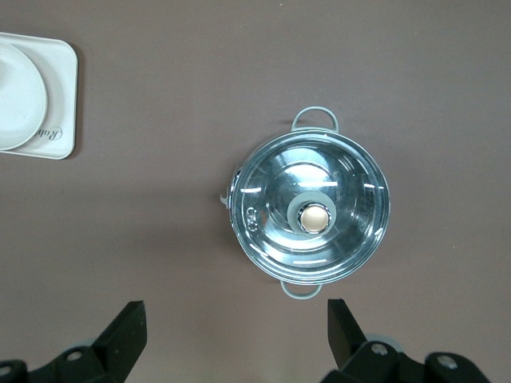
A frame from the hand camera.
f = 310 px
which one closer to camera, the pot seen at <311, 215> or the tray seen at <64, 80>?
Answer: The pot is in front.
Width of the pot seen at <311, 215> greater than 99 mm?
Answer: Yes.
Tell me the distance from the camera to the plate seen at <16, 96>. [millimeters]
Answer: 587 mm, roughly.
